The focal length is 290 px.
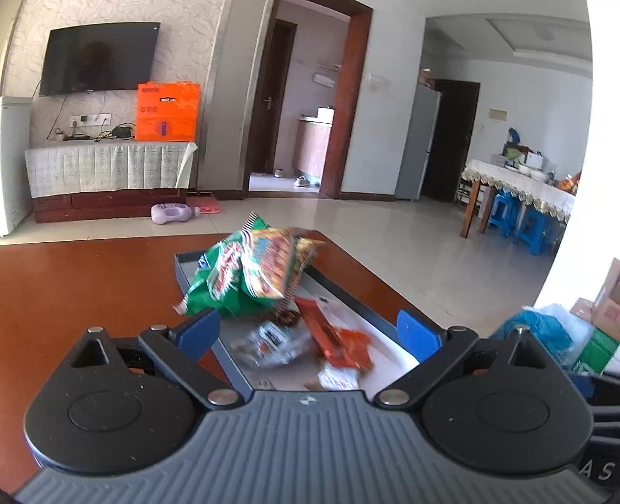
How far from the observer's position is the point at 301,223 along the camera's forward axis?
2.13m

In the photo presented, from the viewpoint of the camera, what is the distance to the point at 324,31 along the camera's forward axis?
126.19 inches

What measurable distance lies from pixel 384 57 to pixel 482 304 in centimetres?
255.1

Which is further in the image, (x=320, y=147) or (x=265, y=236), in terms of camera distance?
(x=320, y=147)

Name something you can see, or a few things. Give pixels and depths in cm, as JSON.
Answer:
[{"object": "wall television", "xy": [99, 58], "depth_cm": 130.5}, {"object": "orange box", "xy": [167, 113], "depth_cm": 150.9}]

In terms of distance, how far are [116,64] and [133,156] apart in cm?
78.3

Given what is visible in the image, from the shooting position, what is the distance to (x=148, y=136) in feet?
5.05

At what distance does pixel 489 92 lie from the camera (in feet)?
11.29

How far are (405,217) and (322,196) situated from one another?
35.08 inches

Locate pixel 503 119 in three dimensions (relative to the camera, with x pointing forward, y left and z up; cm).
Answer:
(333.7, -291.2, 186.4)

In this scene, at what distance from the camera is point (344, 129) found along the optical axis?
269.3cm

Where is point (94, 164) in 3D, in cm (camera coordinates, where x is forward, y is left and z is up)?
(138.9, 134.9, 49.7)

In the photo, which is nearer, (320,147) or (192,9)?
(192,9)

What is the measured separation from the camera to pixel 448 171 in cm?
414.9

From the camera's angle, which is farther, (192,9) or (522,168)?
(522,168)

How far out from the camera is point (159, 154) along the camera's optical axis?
1.59 meters

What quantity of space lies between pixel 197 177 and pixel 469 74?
447.1 cm

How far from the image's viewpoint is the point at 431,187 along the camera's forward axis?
4.41m
